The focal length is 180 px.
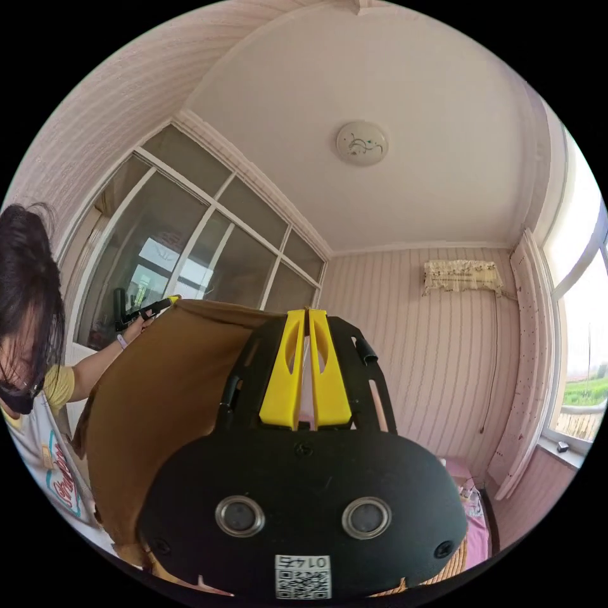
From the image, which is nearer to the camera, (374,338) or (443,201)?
(443,201)

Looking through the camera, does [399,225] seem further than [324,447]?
Yes

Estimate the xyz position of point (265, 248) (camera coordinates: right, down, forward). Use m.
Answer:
(-0.497, -0.748, 2.111)

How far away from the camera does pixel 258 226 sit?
2.00 metres

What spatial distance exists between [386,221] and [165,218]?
2516 millimetres

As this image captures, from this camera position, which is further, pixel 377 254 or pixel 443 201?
pixel 377 254

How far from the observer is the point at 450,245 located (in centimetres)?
186.4

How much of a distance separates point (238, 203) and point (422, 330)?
8.620ft

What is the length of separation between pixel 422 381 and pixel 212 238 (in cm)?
277.2

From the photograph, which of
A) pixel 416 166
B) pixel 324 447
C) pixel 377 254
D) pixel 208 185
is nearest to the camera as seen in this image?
pixel 324 447

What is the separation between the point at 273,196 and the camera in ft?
6.47

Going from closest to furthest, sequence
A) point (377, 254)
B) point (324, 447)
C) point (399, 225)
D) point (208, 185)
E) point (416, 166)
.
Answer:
point (324, 447)
point (416, 166)
point (208, 185)
point (399, 225)
point (377, 254)

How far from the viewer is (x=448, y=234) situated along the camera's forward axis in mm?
1740

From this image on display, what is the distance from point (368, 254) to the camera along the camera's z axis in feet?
8.61

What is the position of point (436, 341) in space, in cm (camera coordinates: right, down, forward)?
(153.6, 37.7, 171.3)

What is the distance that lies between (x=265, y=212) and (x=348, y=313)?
1.77m

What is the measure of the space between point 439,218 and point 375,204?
81.6 centimetres

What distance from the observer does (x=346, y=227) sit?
2360mm

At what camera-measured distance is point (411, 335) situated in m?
1.91

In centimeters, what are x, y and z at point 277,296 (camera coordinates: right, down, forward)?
(-37.0, -16.7, 234.2)

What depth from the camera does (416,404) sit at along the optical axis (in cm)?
159.8

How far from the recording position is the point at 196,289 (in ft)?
5.19

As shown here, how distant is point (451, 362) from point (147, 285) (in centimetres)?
321.5
